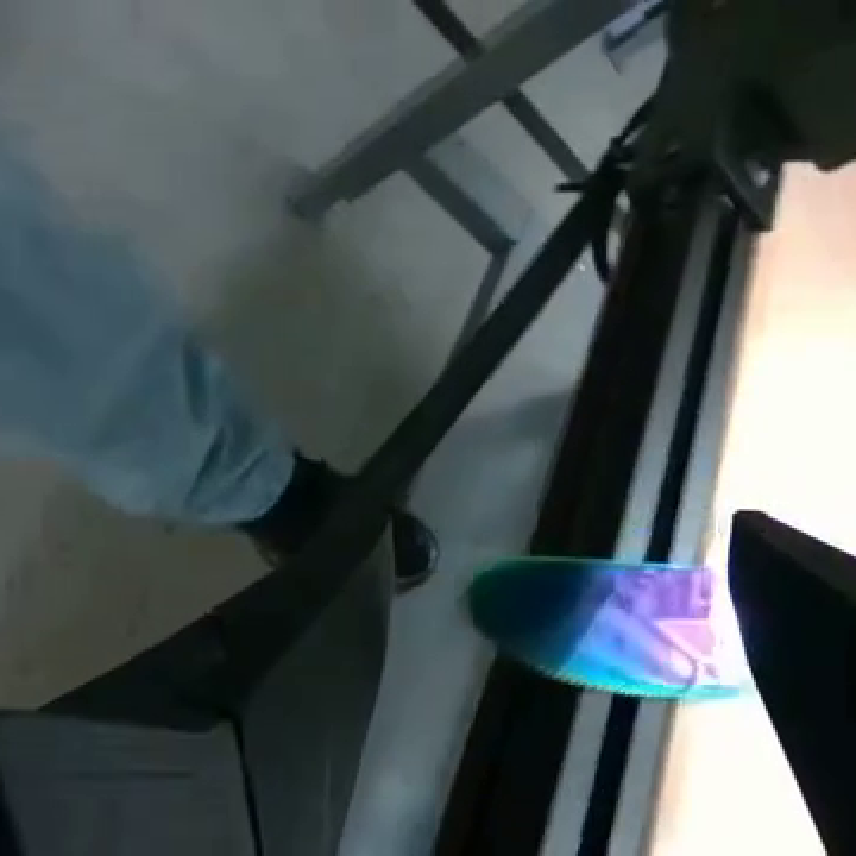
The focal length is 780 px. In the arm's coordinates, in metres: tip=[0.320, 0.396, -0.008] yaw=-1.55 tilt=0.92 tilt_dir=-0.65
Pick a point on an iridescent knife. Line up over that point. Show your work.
Iridescent knife: pixel (619, 631)
Where the gripper would land: (583, 559)
Error right in the image ~ 0.003 m
Error up in the image ~ -0.010 m
Image right, in the arm's axes = (cos(yaw), sin(yaw)) = (cos(-1.55), sin(-1.55)) = (0.021, -1.000)
Image up, in the arm's axes = (-sin(yaw), cos(yaw)) = (1.000, 0.021)
Move = error right * image right + error up * image up = 0.003 * (0.021, -1.000) + (-0.010) * (1.000, 0.021) = (-0.010, -0.003) m
Target = tip + move = (0.320, 0.396) + (-0.010, -0.003) = (0.310, 0.393) m
Length of the move = sqrt((-0.010)**2 + (-0.003)**2) = 0.010 m
Lined up before moving (within 0.02 m)? 0.010 < 0.02, so yes
